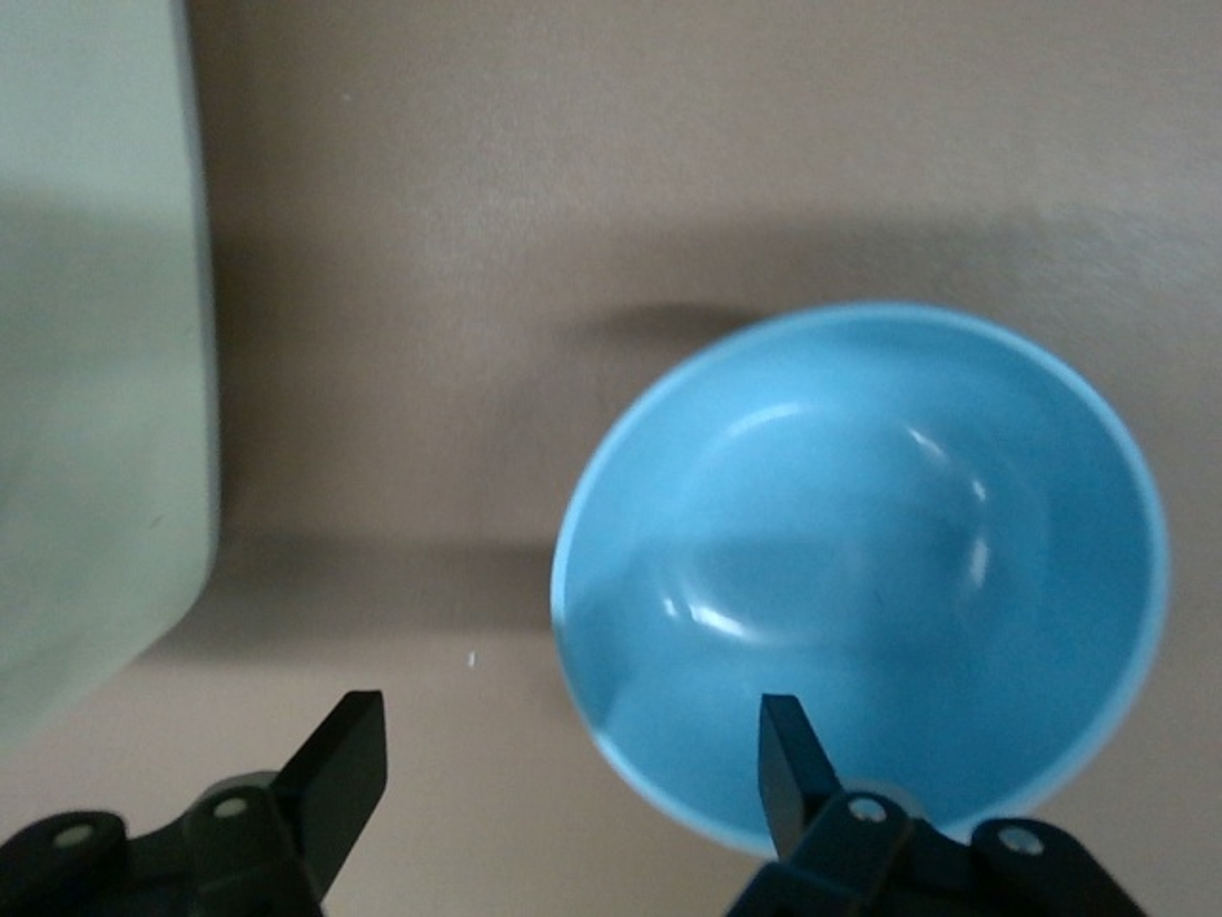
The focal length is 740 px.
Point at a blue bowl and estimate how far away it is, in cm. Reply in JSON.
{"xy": [869, 574], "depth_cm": 20.6}
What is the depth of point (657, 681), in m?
0.195
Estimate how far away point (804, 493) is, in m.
0.201
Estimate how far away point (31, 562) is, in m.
0.135
